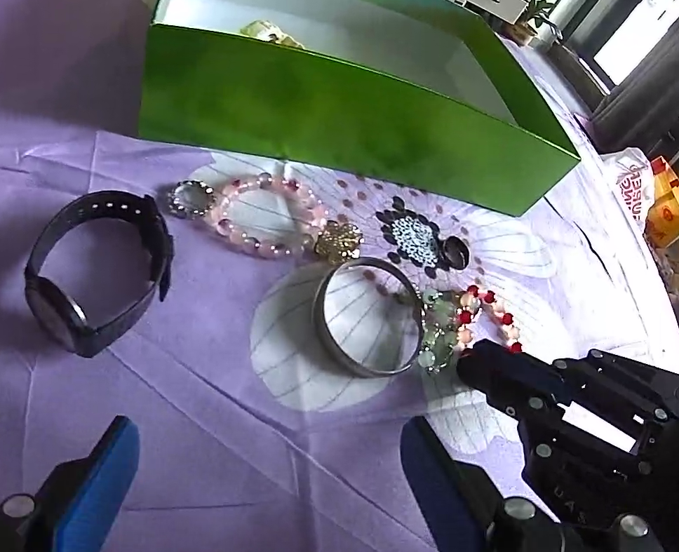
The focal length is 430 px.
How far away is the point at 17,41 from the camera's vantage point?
206 millimetres

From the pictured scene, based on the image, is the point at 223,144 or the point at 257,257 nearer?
the point at 257,257

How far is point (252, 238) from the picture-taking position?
7.78 inches

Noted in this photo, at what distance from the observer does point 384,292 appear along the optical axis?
0.730 feet

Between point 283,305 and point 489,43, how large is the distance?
32.5cm

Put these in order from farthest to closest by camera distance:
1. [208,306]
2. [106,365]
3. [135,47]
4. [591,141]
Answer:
[591,141] > [135,47] > [208,306] > [106,365]

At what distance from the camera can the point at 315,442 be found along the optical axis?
0.552 ft

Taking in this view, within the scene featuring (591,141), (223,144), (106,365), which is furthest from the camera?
(591,141)

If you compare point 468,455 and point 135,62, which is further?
point 135,62

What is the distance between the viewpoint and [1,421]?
11.5 centimetres

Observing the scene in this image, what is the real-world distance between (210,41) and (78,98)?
0.10 meters

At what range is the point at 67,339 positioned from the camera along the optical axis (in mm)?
128

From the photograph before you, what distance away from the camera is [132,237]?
0.578ft

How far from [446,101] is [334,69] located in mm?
63

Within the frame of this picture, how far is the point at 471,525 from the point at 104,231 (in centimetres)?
17.9

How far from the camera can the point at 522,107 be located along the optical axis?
0.31 meters

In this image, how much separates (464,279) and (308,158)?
0.12 m

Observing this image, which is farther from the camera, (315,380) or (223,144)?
(223,144)

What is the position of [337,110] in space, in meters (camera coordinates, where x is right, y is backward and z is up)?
(0.001, -0.210, 0.085)

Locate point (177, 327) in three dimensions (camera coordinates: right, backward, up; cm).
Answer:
(-6.6, -16.6, -2.1)

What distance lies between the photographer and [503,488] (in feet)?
0.64

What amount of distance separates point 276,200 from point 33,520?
0.19 metres

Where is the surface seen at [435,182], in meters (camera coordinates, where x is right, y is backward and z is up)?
(0.063, -0.272, 0.060)
